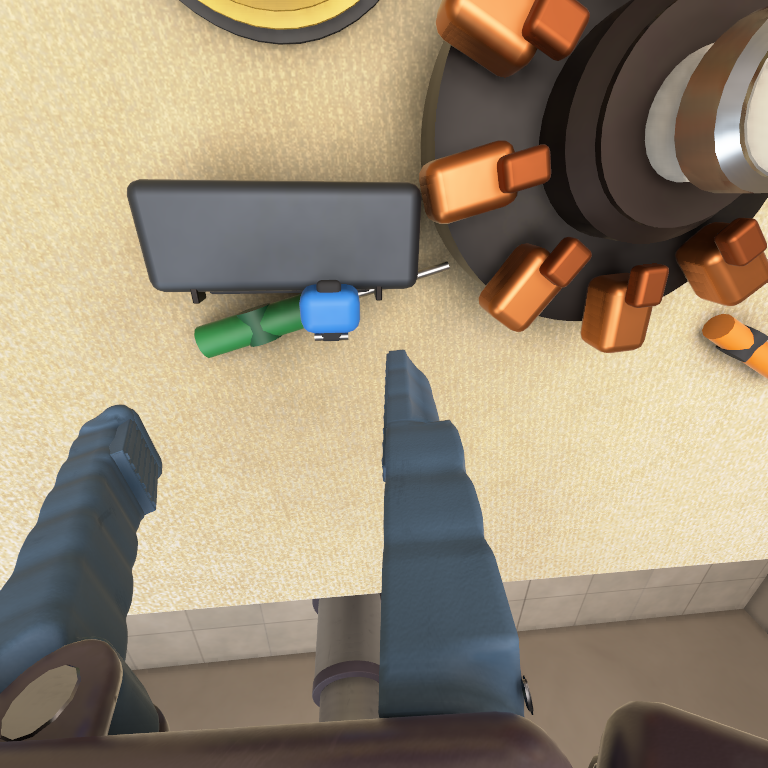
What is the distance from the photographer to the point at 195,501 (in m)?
0.386

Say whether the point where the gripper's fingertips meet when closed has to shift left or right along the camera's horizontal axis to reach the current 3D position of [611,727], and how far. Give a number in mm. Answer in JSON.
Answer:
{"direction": "right", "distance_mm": 32}

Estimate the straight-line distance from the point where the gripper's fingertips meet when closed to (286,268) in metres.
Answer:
0.094

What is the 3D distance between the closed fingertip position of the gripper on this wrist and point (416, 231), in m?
0.094

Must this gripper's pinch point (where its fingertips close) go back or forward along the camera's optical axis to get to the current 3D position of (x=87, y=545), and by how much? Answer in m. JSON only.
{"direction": "back", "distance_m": 0.091}

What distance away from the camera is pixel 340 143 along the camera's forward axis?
0.259 metres

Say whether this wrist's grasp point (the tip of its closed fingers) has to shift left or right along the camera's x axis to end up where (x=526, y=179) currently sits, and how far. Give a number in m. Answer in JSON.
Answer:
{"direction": "right", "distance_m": 0.069}

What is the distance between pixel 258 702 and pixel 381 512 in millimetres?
1798

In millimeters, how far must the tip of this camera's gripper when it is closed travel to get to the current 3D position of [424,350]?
148

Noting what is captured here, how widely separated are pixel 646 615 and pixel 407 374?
253.1 centimetres

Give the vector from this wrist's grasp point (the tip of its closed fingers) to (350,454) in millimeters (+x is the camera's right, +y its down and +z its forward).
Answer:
(-37, 71, 184)

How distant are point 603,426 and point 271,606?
168.6cm

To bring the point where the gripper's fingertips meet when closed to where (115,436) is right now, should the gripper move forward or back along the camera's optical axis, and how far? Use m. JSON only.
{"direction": "back", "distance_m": 0.038}

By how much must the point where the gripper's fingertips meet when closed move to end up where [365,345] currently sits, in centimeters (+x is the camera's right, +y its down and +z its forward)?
(-1.9, -3.3, 13.4)

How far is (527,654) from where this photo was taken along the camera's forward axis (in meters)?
1.799

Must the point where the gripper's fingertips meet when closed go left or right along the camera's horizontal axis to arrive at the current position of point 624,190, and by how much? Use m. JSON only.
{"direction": "right", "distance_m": 0.121}

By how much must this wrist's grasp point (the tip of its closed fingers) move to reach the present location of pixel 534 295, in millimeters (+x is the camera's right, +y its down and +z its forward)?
(90, -55, 40)

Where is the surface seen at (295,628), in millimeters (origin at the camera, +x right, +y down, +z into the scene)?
(-399, 1103, 1707)

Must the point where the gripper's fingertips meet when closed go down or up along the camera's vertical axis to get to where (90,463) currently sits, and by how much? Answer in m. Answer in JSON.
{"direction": "down", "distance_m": 0.029}

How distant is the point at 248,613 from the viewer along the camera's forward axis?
162.8 cm
